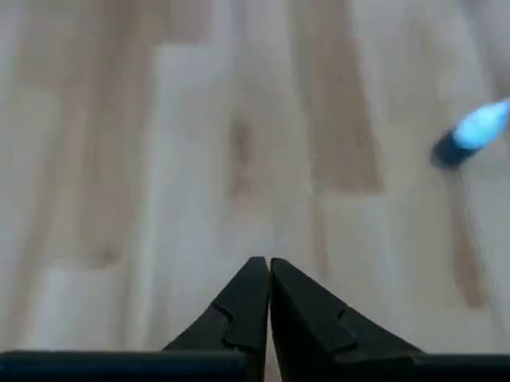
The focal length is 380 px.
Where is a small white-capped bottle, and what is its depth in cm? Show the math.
Location: (482, 125)
Edges: (464, 119), (485, 147)
Size in the image = sqrt((485 - 464)^2 + (147 - 119)^2) = 35 px
Actual size ≈ 1.9 cm
Depth = focal length * actual size / size in the image = 380 * 1.9 / 35 = 20.6 cm
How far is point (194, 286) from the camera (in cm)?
18.3
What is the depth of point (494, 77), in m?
0.26
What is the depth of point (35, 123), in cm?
21.0
